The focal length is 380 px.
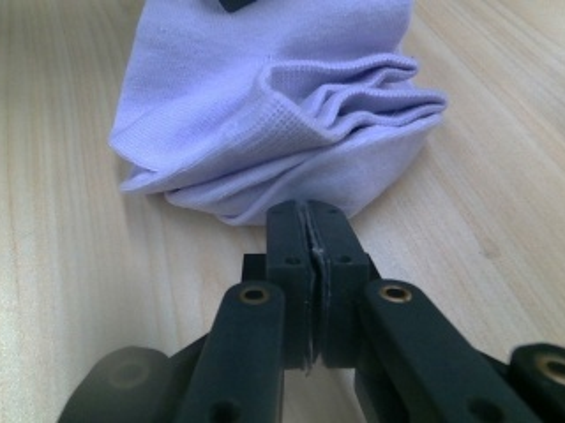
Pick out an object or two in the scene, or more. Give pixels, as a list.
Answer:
- sock (265, 80)

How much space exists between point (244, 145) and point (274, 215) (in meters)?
0.018

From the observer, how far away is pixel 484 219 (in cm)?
11.9

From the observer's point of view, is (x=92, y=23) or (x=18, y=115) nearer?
(x=18, y=115)

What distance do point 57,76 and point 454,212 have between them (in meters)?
0.164

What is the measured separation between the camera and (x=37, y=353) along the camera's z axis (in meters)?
0.103

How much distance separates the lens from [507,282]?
0.109 metres

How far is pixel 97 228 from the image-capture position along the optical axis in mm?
122

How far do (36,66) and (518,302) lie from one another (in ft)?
0.660

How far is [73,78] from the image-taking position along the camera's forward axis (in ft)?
0.516

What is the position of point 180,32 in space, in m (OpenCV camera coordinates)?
(-0.031, -0.054, 0.114)

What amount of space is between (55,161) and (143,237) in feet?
0.163

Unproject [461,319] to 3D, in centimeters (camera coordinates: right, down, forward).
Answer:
(4.8, 2.9, 10.4)

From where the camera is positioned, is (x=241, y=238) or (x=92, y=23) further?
(x=92, y=23)

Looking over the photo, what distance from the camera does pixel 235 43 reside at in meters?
0.115

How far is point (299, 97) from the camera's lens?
9.8cm

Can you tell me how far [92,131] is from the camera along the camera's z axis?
0.142 metres

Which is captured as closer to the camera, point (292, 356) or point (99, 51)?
point (292, 356)
